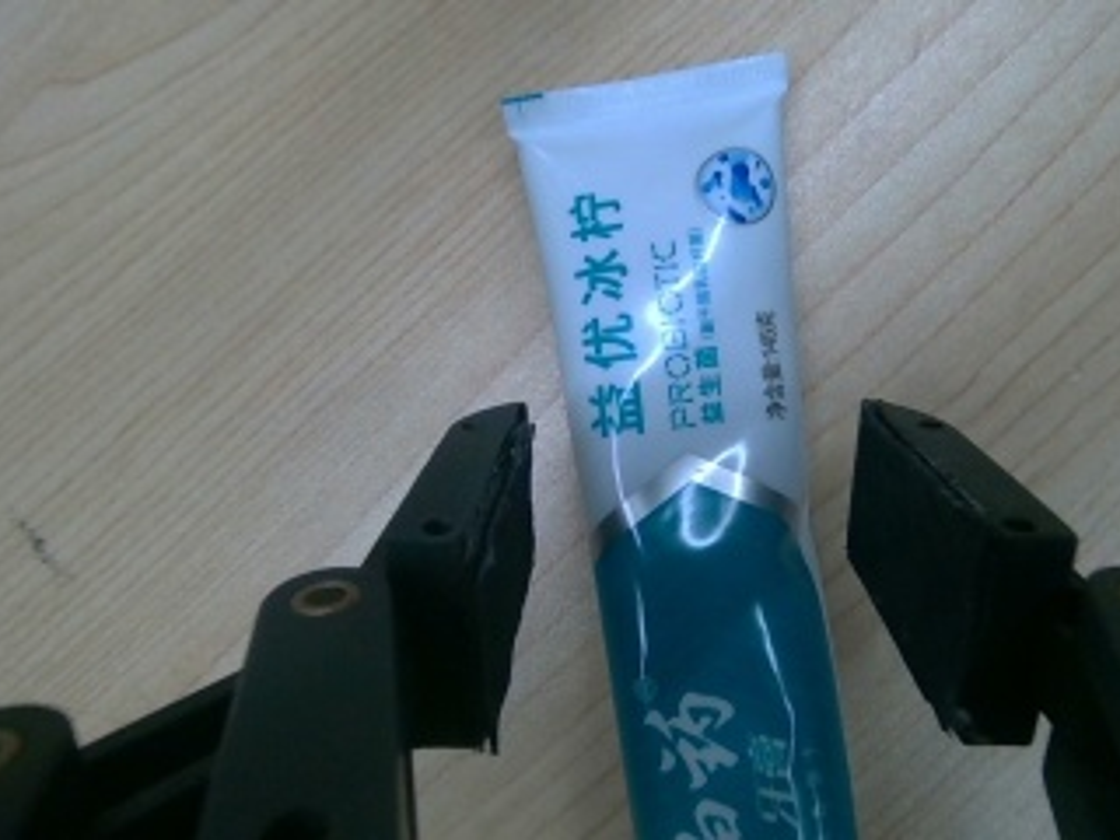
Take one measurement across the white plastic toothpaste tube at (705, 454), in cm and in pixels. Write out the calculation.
True size ~ 3.4 cm
Endpoints: (579, 466), (802, 446)
Apparent size = sqrt((802 - 579)**2 + (466 - 446)**2) = 224 px
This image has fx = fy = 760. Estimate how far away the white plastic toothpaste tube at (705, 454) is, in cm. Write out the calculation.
Distance from the camera = focal length * true size / apparent size = 760 * 3.4 / 224 = 11.5 cm
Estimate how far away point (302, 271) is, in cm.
14.0
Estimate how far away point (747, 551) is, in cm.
11.1
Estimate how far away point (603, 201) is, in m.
0.119
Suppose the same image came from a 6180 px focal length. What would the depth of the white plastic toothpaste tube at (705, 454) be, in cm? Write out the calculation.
Distance from the camera = focal length * true size / apparent size = 6180 * 3.4 / 224 = 93.8 cm
